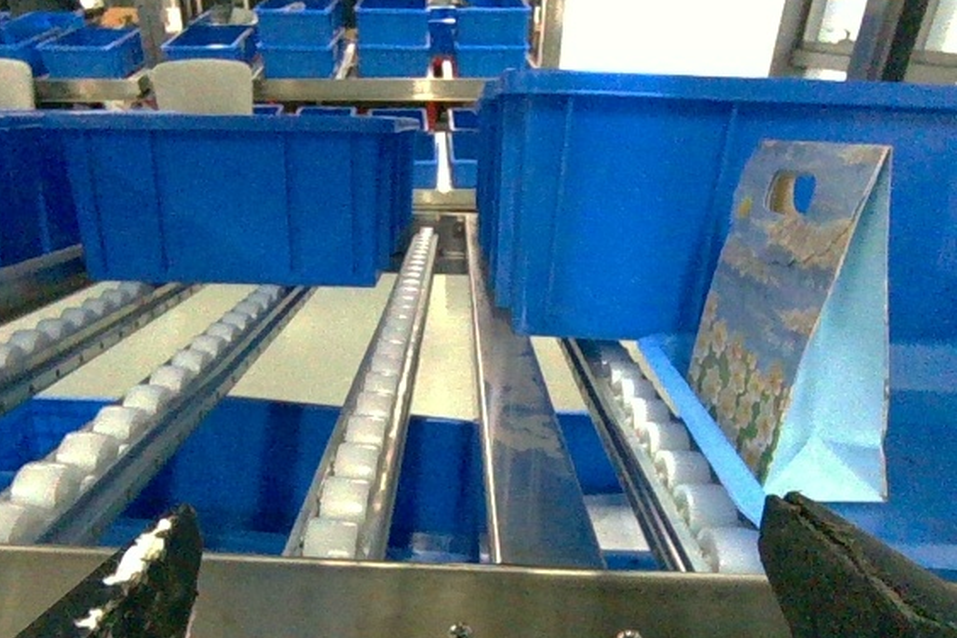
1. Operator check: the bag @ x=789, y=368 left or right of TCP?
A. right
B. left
A
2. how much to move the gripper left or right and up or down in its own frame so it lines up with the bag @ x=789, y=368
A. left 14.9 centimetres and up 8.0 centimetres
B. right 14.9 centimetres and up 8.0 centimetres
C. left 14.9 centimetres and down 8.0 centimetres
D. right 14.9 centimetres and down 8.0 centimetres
D
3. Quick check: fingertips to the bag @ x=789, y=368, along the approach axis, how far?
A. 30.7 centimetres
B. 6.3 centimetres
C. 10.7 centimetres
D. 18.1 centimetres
D
